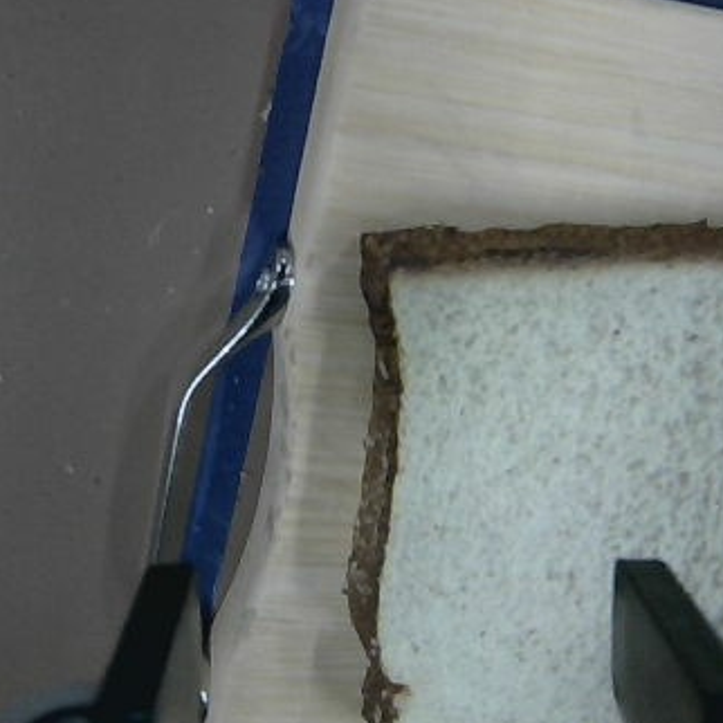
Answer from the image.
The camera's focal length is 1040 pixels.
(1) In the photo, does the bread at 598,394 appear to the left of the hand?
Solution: no
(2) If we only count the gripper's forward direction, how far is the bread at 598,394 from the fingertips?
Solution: 5.8 centimetres
